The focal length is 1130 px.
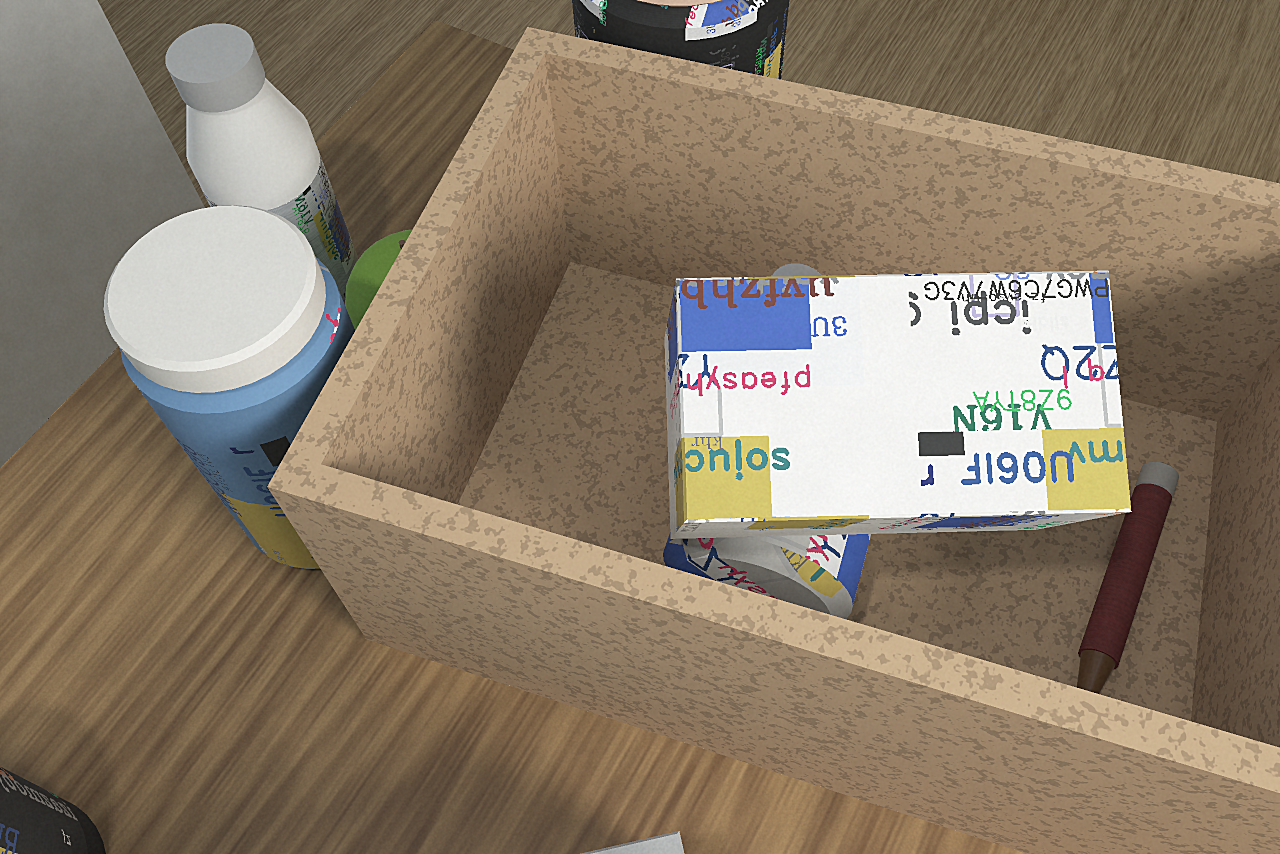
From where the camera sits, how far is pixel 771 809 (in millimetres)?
385

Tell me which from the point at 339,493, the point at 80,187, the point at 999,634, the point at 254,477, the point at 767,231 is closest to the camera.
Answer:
the point at 339,493

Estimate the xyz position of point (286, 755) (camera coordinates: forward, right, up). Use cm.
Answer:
(39.9, -12.4, -11.6)

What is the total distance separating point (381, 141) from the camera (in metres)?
0.553

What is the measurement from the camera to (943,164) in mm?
390

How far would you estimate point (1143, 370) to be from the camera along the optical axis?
0.445m

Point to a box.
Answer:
[892, 404]

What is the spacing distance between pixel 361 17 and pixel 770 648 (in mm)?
1706

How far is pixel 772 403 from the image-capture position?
0.983 feet

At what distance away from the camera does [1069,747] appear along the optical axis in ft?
0.940

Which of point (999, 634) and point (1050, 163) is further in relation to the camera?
point (999, 634)

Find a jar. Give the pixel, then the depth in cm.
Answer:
(231, 350), 32.1 cm

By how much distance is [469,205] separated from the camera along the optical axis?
1.236 feet

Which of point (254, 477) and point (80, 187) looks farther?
point (80, 187)

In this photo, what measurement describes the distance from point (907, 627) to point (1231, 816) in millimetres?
138

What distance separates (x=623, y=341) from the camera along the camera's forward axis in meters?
0.484

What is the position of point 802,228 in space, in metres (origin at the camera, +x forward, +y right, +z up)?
(0.440, 0.063, 0.077)

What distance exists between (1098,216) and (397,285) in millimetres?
237

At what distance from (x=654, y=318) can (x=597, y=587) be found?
0.690 feet
